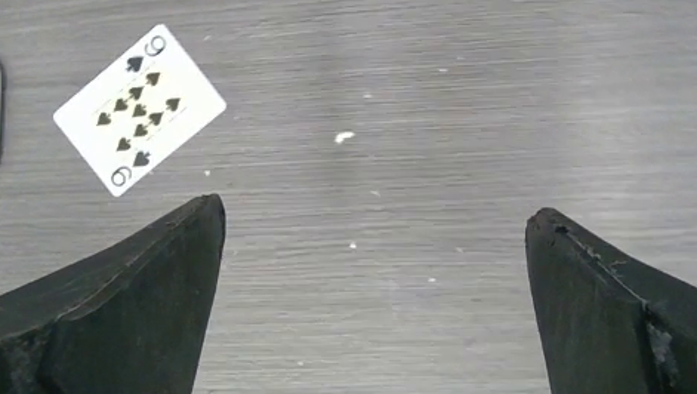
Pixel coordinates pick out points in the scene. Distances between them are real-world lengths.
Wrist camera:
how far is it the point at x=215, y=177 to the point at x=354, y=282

10.2 cm

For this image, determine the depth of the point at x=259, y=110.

37.1 cm

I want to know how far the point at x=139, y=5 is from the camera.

37.2 cm

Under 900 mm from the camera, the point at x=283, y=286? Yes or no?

Yes

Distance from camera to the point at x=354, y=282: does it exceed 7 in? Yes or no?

Yes

